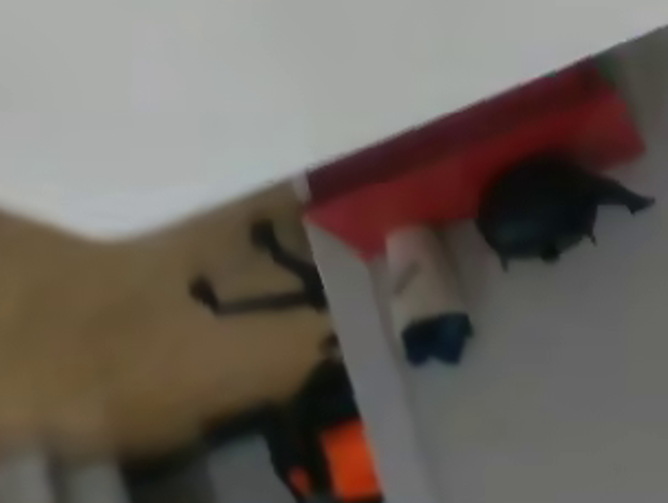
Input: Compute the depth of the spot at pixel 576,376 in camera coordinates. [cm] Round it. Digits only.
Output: 163
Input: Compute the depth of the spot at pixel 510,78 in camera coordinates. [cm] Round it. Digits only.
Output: 73
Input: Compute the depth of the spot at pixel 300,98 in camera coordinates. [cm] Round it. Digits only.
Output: 68
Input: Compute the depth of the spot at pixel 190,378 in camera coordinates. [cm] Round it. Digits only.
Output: 447
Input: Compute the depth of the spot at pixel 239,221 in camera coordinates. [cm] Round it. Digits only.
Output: 318
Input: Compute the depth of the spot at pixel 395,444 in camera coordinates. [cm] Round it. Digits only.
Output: 173
